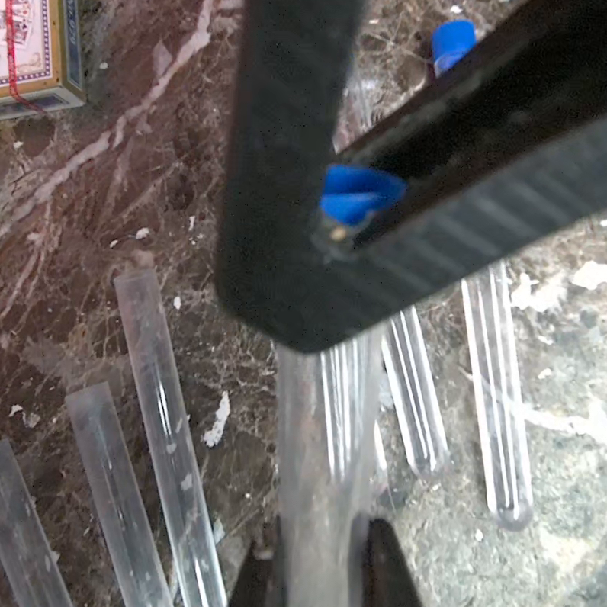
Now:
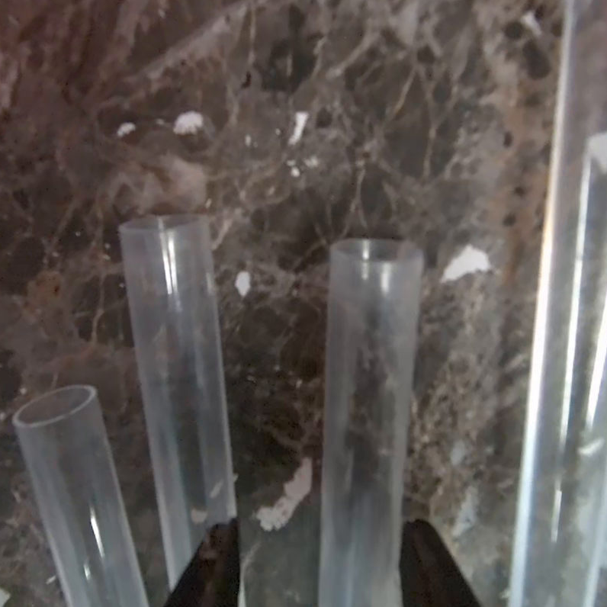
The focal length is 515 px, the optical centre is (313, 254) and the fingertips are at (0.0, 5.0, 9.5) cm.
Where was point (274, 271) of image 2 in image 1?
[191, 292]
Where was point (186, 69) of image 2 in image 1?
[139, 210]
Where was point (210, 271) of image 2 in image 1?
[160, 301]
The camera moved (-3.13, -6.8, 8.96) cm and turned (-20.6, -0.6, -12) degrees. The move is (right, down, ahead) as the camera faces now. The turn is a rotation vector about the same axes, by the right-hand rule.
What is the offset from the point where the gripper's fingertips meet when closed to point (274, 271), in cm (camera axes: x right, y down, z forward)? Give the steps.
Match in image 1: (191, 292)
Lens distortion: small
Corrected for the turn = (191, 292) rotated by (20.6, 0.6, 12) degrees = (206, 77)
Parallax in y = 77 − 271 = -194 px
Pixels from centre = 77 − 254 = -177 px
Depth = (focal length × move down − pixels from centre × move ahead) / parallax = (515 × (-6.8) − (-177) × 8.96) / (-194) = (-3502 − (-1585.92)) / (-194) = -1916.08 / (-194) = 9.9 cm
Right of the camera = (x − centre x) × depth / focal length = (274 − 313) × 9.9 / 515 = -0.7 cm
Down from the camera = (y − centre y) × depth / focal length = (271 − 254) × 9.9 / 515 = 0.3 cm
From the fingertips = (right, down, depth) − fingertips = (-0.7, 0.3, 9.9) − (0.0, 5.0, 9.5) = (-0.7, -4.7, 0.4) cm
Between the fingers? no
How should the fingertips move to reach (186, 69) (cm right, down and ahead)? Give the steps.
Match in image 1: (139, 210)
Lens distortion: small
Corrected for the turn = (139, 210) rotated by (20.6, 0.6, 12) degrees = (160, -31)
Parallax in y = -31 − 69 = -100 px
Pixels from centre = -31 − 254 = -285 px
Depth = (focal length × move down − pixels from centre × move ahead) / parallax = (515 × (-6.8) − (-285) × 8.96) / (-100) = (-3502 − (-2553.6)) / (-100) = -948.4 / (-100) = 9.5 cm
Right of the camera ≈ -2.3 cm
Down from the camera ≈ -3.2 cm
From the fingertips = (right, down, depth) − fingertips = (-2.3, -3.2, 9.5) − (0.0, 5.0, 9.5) = (-2.3, -8.2, 0.0) cm
Between the fingers? no
